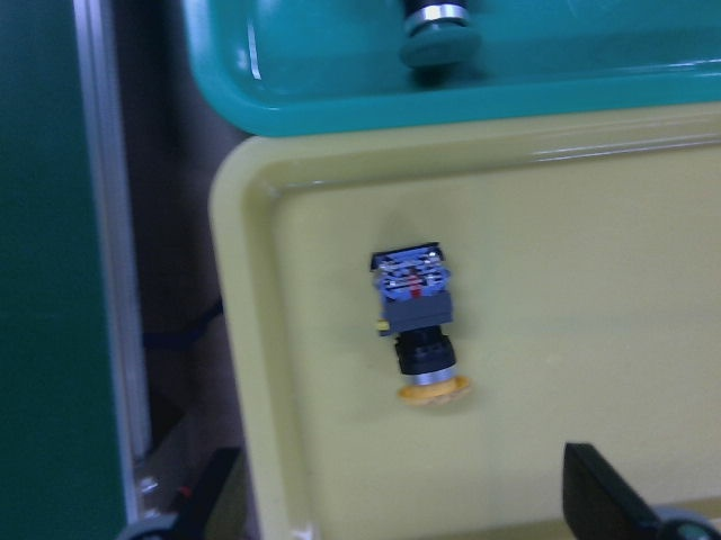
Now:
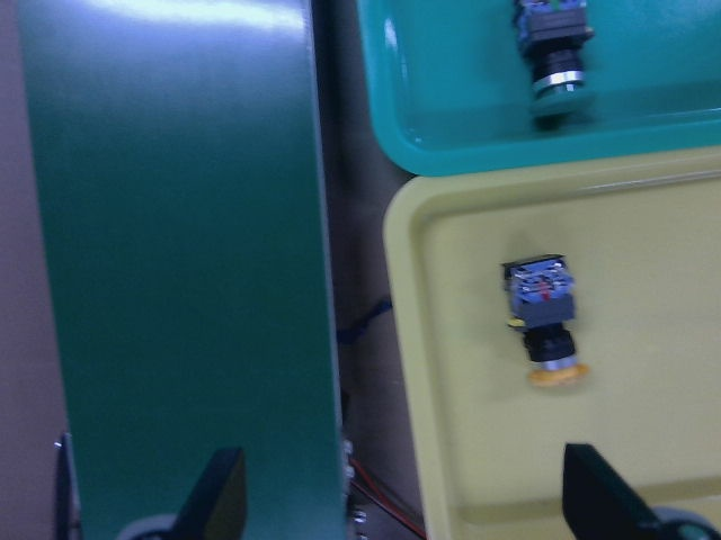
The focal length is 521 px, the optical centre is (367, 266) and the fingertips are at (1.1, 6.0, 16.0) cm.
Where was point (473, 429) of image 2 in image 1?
[337, 455]
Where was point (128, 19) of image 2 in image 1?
out of view
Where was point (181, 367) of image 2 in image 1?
out of view
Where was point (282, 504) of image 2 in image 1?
out of view
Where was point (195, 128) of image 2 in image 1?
out of view
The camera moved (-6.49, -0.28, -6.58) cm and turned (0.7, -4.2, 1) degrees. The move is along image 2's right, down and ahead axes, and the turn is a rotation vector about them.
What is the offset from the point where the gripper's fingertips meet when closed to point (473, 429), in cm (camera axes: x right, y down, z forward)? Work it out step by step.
In image 1: (337, 455)
Lens distortion: small
Without the rotation = (337, 455) rotated by (-0.7, 4.2, -1) degrees = (379, 462)
Disparity in x = 379 - 473 = -94 px
Pixels from centre = 379 - 367 = 12 px
Depth = (focal length × move right - pixels from centre × move ahead) / disparity = (521 × (-6.49) - 12 × (-6.58)) / (-94) = (-3381.29 - (-78.96)) / (-94) = -3302.33 / (-94) = 35.1 cm
Right of the camera = (x - centre x) × depth / focal length = (473 - 367) × 35.1 / 521 = 7.1 cm
Down from the camera = (y - centre y) × depth / focal length = (429 - 266) × 35.1 / 521 = 11.0 cm
Offset = (right, down, depth) - fingertips = (7.1, 11.0, 35.1) - (1.1, 6.0, 16.0) = (6.0, 5.0, 19.1) cm
Between the fingers? no
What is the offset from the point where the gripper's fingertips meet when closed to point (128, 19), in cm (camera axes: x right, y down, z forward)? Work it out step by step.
In image 1: out of view, so can't triangulate
Estimated depth ≈ 26.0 cm
Right of the camera = (x - centre x) × depth / focal length = (128 - 367) × 26.0 / 521 = -11.9 cm
Down from the camera = (y - centre y) × depth / focal length = (19 - 266) × 26.0 / 521 = -12.3 cm
Offset = (right, down, depth) - fingertips = (-11.9, -12.3, 26.0) - (1.1, 6.0, 16.0) = (-13.0, -18.3, 10.0) cm
Between the fingers? no
